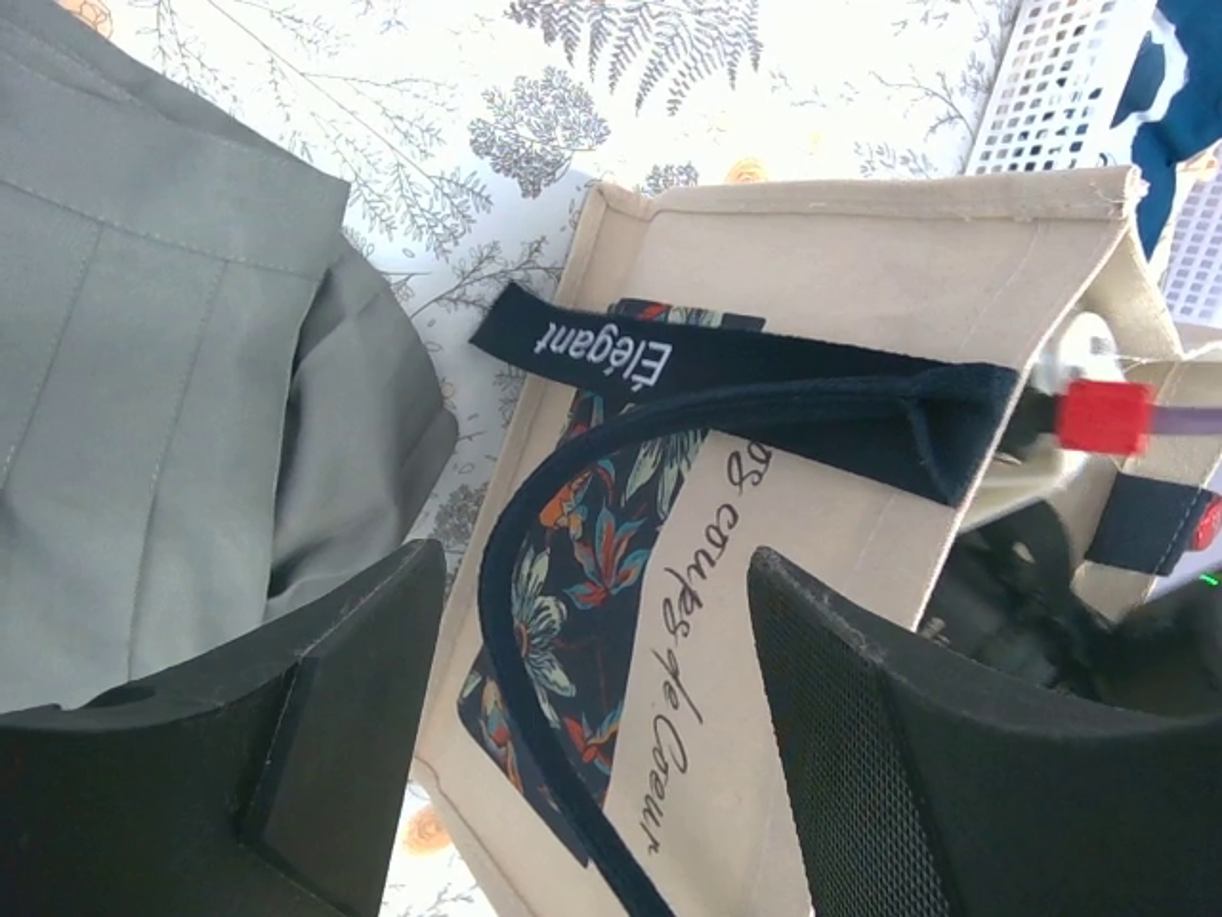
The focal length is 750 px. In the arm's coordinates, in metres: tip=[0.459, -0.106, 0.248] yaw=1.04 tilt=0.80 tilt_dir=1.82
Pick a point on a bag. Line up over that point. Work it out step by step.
Bag: at (951, 276)
Going straight down, the gripper lands at: (303, 372)
Error right in the image ≈ 0.122 m
Error up in the image ≈ 0.046 m
Image right, in the arm's axes = (cos(yaw), sin(yaw)) = (cos(1.04), sin(1.04)) = (0.506, 0.862)
Image up, in the arm's axes = (-sin(yaw), cos(yaw)) = (-0.862, 0.506)
Move = error right × image right + error up × image up = 0.122 × (0.506, 0.862) + 0.046 × (-0.862, 0.506) = (0.022, 0.128) m
Target = tip + move = (0.459, -0.106) + (0.022, 0.128) = (0.481, 0.022) m
Distance to move = √(0.022² + 0.128²) = 0.130 m
Lined up before moving (within 0.02 m)? 0.130 ≥ 0.02, so no
